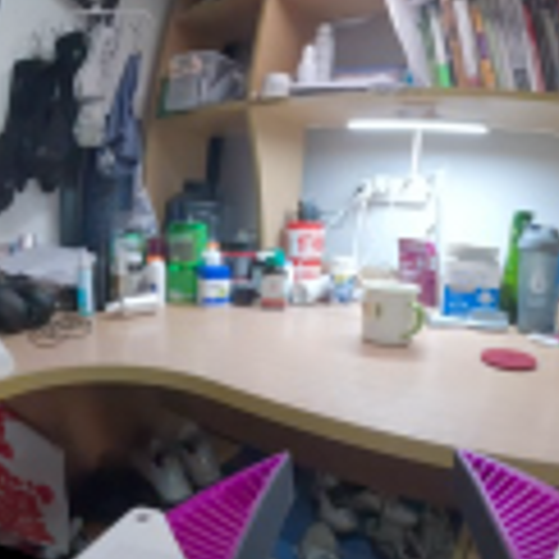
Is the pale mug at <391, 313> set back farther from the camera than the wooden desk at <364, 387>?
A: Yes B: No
A
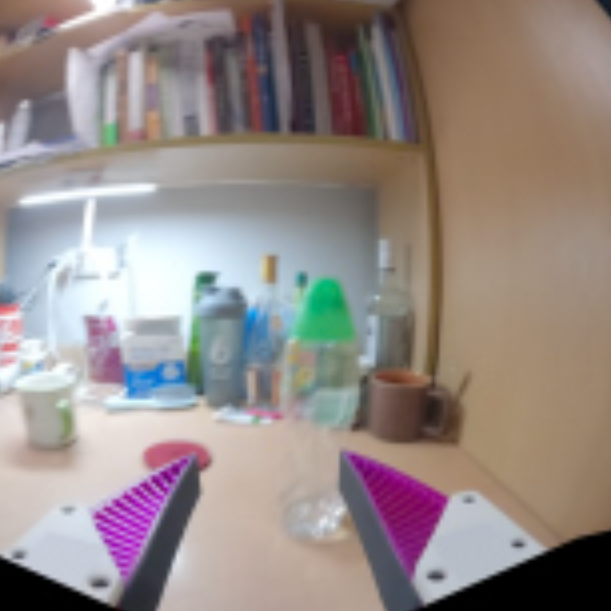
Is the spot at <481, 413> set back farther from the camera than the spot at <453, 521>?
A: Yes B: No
A
